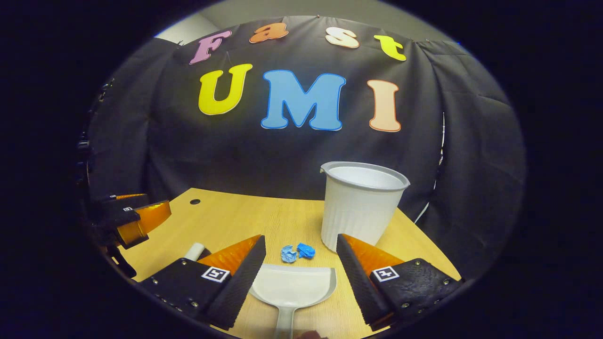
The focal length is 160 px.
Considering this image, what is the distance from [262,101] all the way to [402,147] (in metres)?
0.652

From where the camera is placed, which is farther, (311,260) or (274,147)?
(274,147)

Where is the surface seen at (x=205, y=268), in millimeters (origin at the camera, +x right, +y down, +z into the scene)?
(-64, 72, 64)

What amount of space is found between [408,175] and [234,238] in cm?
79.6

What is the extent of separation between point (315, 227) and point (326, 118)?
458 millimetres

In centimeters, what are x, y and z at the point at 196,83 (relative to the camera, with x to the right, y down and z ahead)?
(-51.9, -49.8, 46.6)

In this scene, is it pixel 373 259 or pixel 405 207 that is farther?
pixel 405 207

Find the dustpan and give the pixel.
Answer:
[293,288]

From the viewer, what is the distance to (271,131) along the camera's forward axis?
22.27 inches

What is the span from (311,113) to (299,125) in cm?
7.2

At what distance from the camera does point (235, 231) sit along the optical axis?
0.407m

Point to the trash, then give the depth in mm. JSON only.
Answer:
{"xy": [298, 252], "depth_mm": 366}

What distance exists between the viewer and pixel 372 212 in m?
0.282

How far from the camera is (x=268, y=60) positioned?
0.456 metres

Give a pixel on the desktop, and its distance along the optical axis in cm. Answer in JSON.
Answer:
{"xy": [226, 221], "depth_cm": 44.6}

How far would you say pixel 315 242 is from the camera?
16.13 inches

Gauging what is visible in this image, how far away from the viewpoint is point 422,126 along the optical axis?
53.4cm

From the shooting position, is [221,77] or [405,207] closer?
[221,77]

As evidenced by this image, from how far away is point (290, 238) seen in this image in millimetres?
419

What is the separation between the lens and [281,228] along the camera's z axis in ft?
1.510
